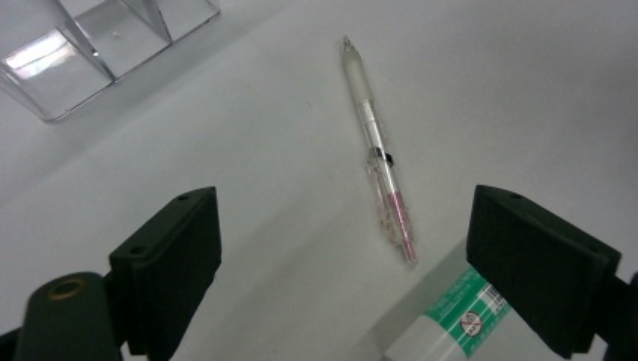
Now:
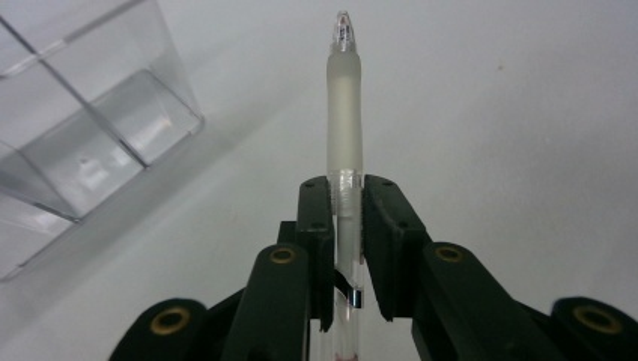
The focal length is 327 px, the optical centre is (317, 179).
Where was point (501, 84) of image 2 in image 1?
out of view
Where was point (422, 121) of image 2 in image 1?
[410, 21]
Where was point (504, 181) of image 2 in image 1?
[480, 70]
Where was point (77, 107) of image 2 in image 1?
out of view
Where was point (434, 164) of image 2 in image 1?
[419, 54]
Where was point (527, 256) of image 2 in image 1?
[496, 126]
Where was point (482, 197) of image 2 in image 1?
[460, 81]
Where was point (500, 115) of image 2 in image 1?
[478, 20]
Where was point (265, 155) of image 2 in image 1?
[274, 40]
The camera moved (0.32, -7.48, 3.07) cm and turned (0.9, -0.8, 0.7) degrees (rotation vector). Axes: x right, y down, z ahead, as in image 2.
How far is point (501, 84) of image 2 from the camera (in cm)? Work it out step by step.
In image 1: out of view, so can't triangulate
Depth by eye ≈ 22.2 cm
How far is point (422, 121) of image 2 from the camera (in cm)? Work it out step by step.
In image 1: (410, 21)
Lens distortion: small
With the camera's turn undone = (410, 21) rotated by (-0.9, 0.8, -0.7) degrees = (412, 26)
Parallax in y = 26 - 121 = -95 px
Pixels from centre = 26 - 179 = -153 px
Depth = (focal length * move down - pixels from centre * move ahead) / parallax = (327 * (-7.48) - (-153) * 3.07) / (-95) = (-2445.96 - (-469.71)) / (-95) = -1976.25 / (-95) = 20.8 cm
